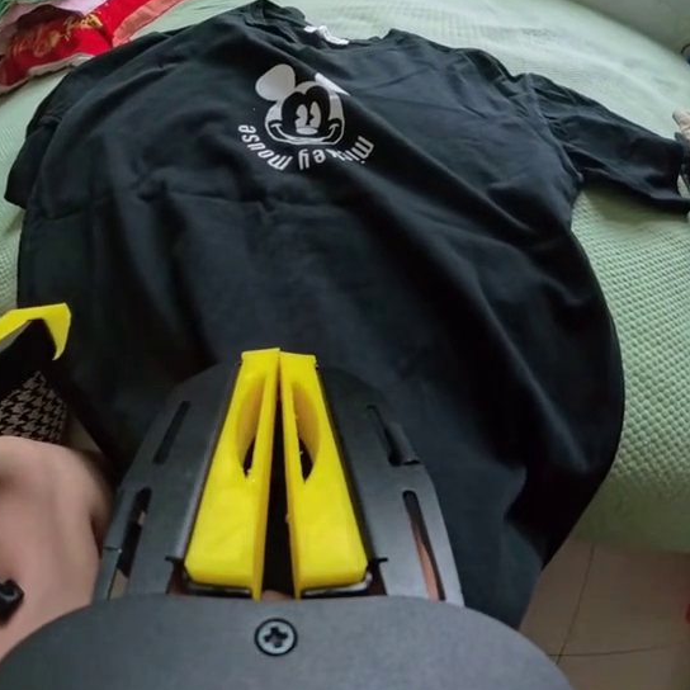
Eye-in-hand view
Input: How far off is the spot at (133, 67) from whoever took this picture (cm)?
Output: 30.8
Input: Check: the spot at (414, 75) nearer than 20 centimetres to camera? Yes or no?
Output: No
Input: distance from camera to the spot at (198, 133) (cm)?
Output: 28.2
